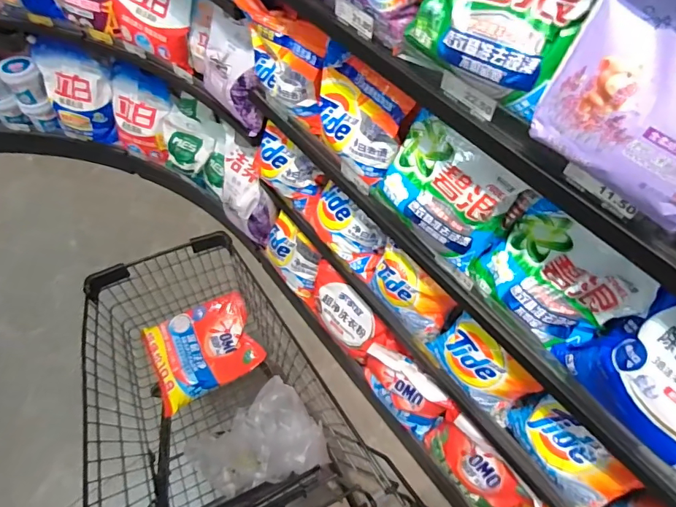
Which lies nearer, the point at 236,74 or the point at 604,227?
the point at 604,227

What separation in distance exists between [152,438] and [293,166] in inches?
30.23

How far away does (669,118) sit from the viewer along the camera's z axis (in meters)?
0.393

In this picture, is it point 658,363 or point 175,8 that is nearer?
point 658,363

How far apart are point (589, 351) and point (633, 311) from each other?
0.084 meters

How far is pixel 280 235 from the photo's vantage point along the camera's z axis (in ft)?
4.766

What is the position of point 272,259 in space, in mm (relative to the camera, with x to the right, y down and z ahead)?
(-236, 21, 1551)

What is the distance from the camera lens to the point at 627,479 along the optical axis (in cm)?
76.6

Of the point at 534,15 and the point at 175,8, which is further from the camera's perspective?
the point at 175,8

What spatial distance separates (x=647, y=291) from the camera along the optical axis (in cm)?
60.9

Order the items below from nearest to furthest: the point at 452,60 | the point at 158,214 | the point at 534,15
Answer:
the point at 534,15
the point at 452,60
the point at 158,214

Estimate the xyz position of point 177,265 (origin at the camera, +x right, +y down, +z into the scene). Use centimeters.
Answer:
(-37.8, 2.8, 101.0)

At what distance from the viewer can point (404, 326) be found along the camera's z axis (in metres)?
1.075

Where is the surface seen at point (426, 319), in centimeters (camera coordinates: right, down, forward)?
(20.8, 15.6, 101.0)

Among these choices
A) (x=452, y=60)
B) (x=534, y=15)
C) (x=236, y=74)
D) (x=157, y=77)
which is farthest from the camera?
(x=157, y=77)

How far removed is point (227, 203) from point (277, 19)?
777 millimetres

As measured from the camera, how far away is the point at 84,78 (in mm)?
1779

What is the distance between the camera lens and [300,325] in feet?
5.489

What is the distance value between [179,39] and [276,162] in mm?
532

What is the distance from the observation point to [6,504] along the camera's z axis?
140.8cm

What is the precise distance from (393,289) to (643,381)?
21.06 inches

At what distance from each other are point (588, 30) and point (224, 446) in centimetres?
84.9

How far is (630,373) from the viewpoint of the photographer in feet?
1.851
